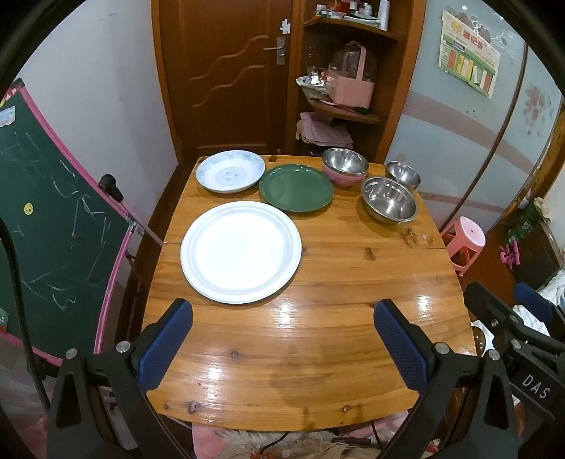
<question>How far into the scene is pixel [345, 89], counting from the camera?</question>
<answer>Depth: 76.9 cm.</answer>
<question>Checking: how far is pixel [201, 370] from my camera right now?</question>
<answer>About 28.1 cm from the camera.</answer>
<question>quick q: pixel [272, 150] farther from cam than pixel [102, 325]? Yes or no?</question>
<answer>yes</answer>
